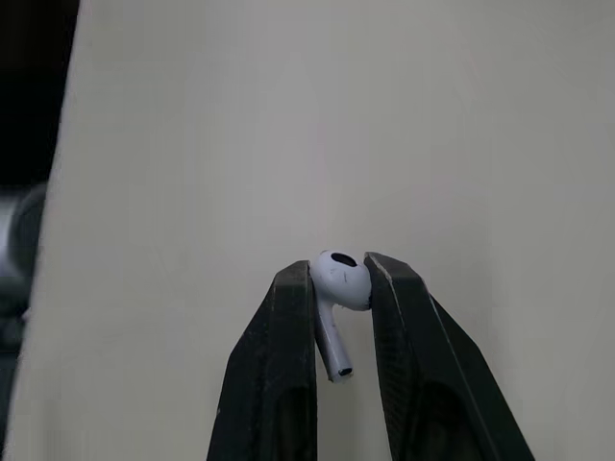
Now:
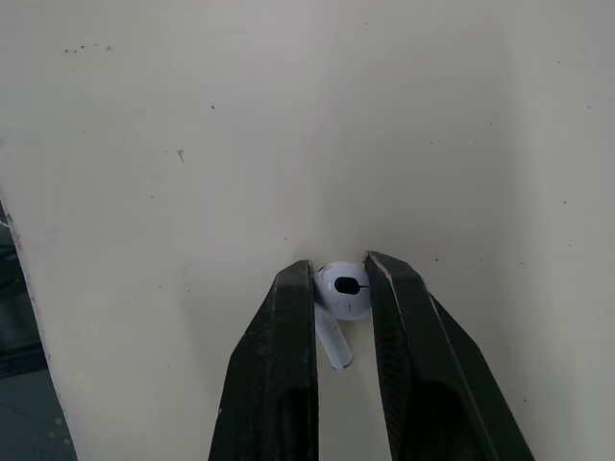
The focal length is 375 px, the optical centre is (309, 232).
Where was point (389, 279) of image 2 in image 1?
on the gripper
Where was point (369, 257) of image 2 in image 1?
on the gripper
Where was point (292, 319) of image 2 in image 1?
on the gripper
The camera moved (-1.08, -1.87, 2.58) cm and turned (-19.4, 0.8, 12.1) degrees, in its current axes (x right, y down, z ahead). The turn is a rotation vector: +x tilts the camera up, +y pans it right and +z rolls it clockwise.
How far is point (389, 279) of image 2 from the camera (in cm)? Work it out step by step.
Match in image 1: it moves with the camera, so can't triangulate
Depth by eye ≈ 8.0 cm
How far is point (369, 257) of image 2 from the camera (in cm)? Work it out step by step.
Match in image 1: it moves with the camera, so can't triangulate
Depth by eye ≈ 9.7 cm
